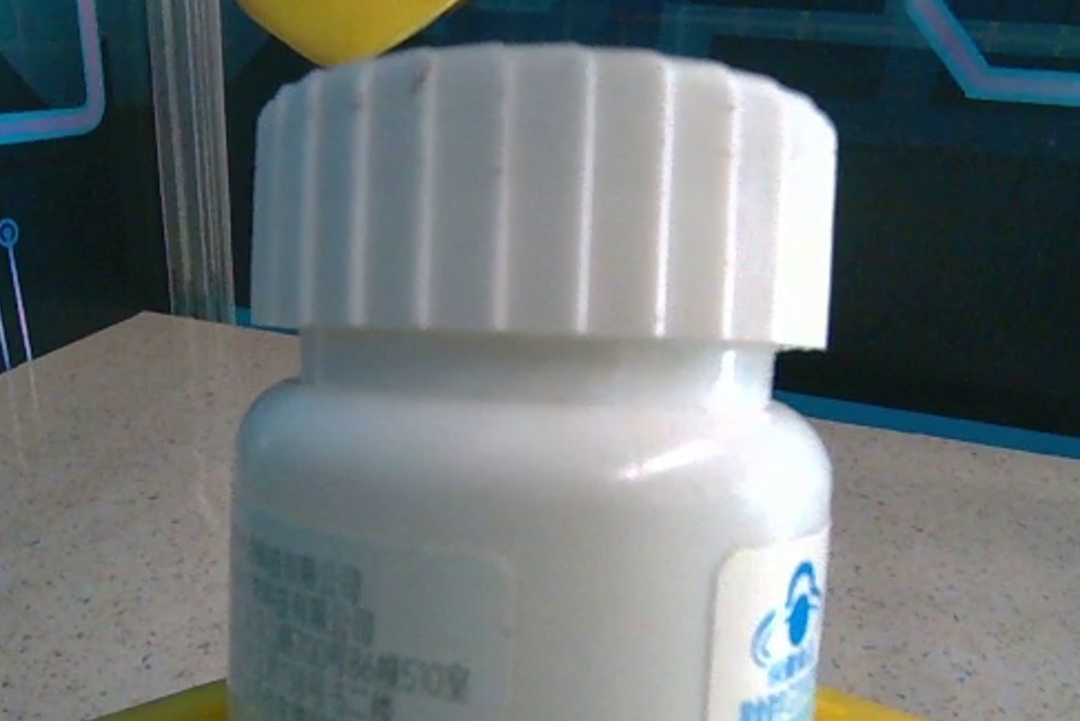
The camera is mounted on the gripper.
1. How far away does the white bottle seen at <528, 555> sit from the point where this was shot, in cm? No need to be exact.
About 5 centimeters from the camera.
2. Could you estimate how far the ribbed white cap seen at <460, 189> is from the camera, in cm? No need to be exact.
5 centimeters from the camera.
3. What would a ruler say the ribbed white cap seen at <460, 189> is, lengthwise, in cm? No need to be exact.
That's around 4 centimeters.
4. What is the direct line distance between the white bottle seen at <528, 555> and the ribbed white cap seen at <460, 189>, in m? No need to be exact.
About 0.02 meters apart.
